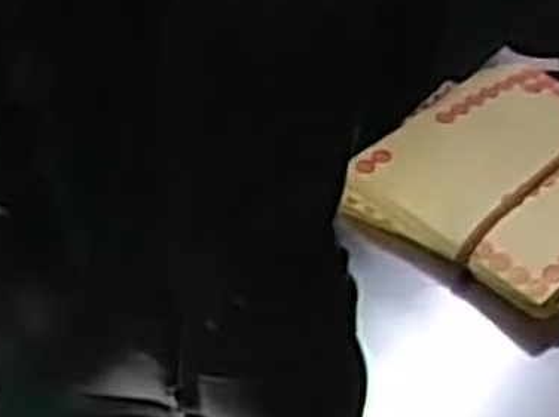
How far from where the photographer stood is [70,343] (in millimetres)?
558

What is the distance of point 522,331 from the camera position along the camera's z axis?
0.660 metres

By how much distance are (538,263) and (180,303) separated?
260 mm

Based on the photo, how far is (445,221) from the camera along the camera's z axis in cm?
70.8

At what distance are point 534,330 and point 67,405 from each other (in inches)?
10.42

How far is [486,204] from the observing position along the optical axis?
0.718 metres

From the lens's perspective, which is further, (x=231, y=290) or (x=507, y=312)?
(x=507, y=312)

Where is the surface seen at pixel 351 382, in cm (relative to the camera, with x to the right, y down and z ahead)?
(3.1, 7.5, 49.9)

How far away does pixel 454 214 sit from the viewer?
2.333 feet

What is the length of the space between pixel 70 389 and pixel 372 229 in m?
0.245

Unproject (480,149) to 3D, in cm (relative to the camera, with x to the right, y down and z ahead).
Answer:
(13.2, -3.9, 76.1)

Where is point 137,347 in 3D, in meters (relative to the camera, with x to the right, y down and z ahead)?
(-0.065, 0.064, 0.527)

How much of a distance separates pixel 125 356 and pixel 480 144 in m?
0.326

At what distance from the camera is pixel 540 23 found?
415 mm

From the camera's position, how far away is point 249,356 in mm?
489

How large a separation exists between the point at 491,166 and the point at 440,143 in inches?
1.64

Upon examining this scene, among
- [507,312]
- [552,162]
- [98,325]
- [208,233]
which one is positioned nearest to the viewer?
[208,233]

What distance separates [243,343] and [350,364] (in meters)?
0.048

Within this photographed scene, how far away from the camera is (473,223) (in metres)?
0.704

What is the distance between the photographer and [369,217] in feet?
2.398

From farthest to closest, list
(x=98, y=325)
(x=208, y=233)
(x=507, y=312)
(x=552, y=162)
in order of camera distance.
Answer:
(x=552, y=162)
(x=507, y=312)
(x=98, y=325)
(x=208, y=233)

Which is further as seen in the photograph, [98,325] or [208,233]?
[98,325]

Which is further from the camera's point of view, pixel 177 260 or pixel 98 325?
pixel 98 325
